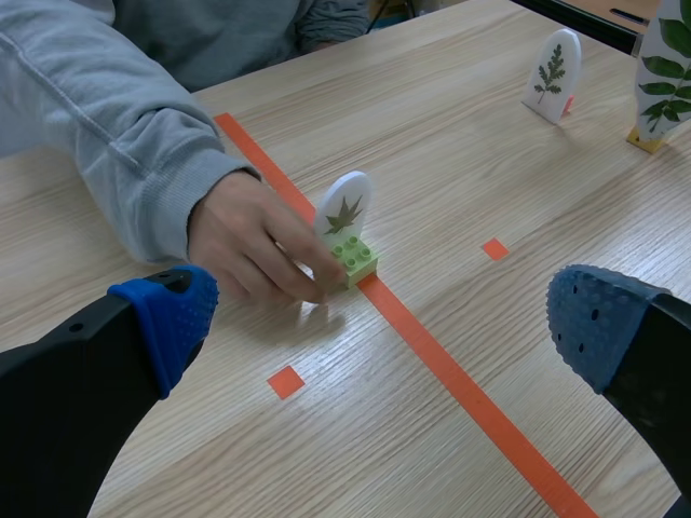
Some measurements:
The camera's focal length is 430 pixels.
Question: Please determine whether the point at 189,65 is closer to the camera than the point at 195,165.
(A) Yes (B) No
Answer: (B)

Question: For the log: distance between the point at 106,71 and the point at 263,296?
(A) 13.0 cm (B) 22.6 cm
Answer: (B)

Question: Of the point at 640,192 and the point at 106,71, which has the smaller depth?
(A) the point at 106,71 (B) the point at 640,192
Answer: (A)

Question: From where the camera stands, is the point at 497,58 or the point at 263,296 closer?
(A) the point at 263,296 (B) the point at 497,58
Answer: (A)

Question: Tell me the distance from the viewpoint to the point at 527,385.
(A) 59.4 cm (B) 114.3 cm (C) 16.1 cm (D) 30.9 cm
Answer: (D)

